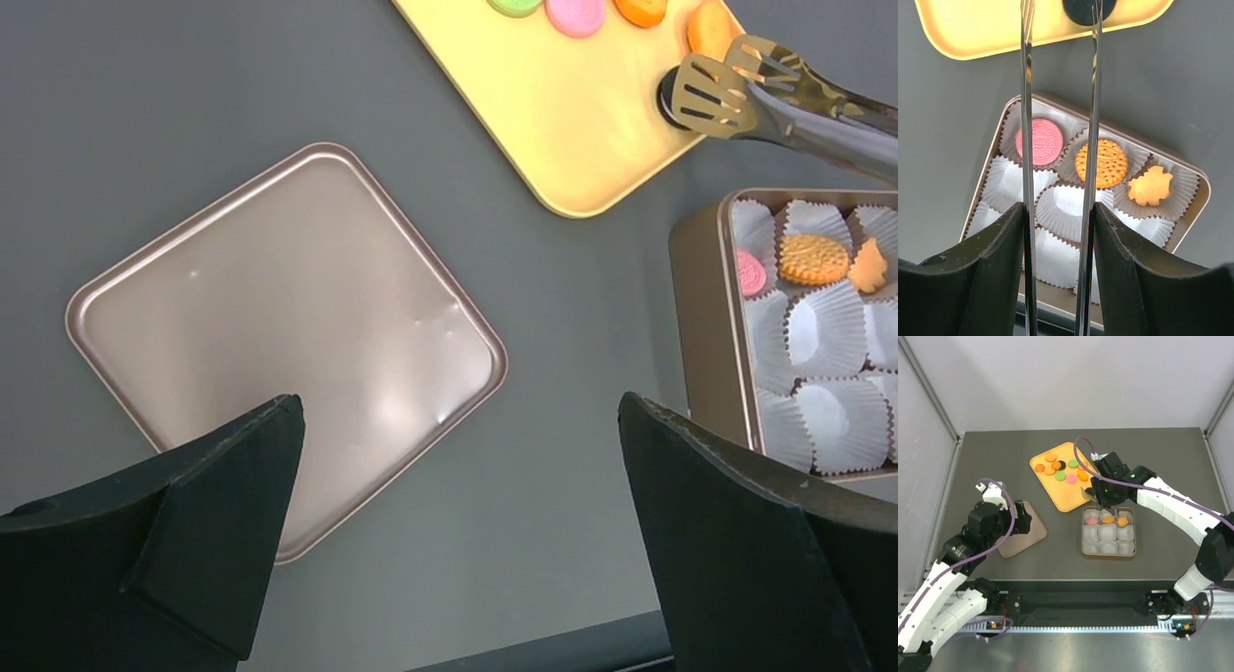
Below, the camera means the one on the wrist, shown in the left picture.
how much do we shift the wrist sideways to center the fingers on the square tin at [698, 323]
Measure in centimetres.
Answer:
15.5 cm to the right, more or less.
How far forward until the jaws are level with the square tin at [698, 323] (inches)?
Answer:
6.2 in ahead.
